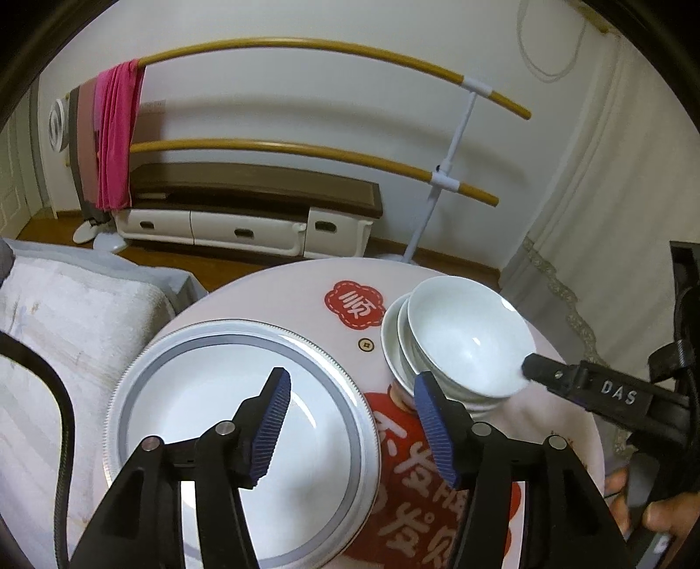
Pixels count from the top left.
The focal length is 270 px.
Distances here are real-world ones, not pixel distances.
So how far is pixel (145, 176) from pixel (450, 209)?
1.75 metres
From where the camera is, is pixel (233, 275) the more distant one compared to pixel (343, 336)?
yes
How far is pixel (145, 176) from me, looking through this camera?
1.15 metres
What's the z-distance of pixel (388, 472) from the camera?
0.26 metres
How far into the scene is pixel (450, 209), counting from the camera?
1.44 metres
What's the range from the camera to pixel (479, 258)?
1.66 metres
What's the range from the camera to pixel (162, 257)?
1.30 metres
